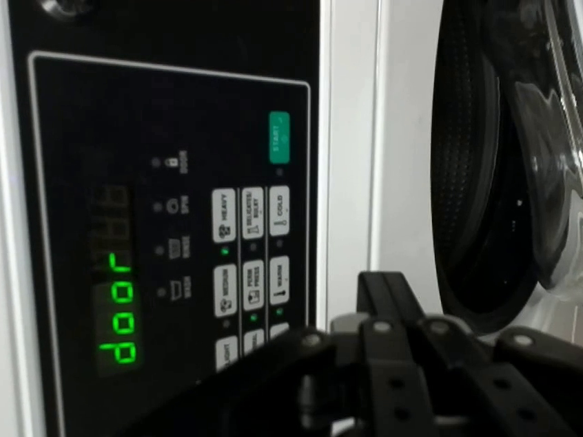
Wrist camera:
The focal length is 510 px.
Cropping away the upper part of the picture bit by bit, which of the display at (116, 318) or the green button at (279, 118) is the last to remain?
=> the display
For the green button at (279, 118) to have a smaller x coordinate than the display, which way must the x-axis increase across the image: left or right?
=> left
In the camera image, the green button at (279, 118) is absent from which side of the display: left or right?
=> left
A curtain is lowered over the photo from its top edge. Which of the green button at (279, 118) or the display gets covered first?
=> the green button
